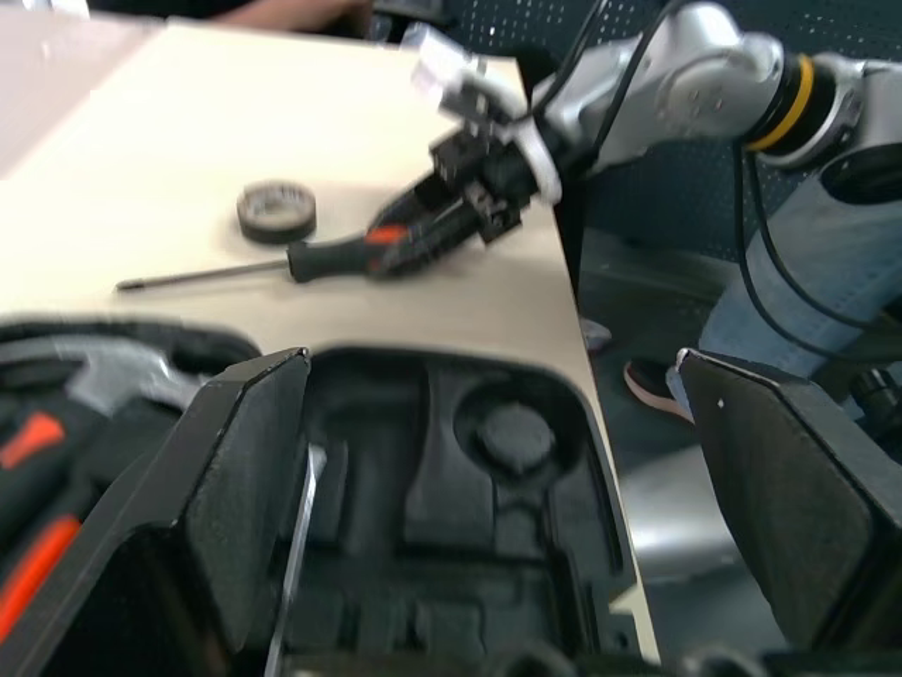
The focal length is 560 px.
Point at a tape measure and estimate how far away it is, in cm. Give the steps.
Position in the image: (276, 210)
Edges: (237, 213), (314, 213)
Apparent span = 314 - 237 = 77 px
True span: about 4.8 cm
Depth = focal length * true span / apparent span = 560 * 4.8 / 77 = 34.9 cm
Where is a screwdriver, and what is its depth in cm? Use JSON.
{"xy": [358, 254], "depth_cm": 33.3}
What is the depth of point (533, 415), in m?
0.256
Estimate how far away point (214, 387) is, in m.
0.078
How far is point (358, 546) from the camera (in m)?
0.208
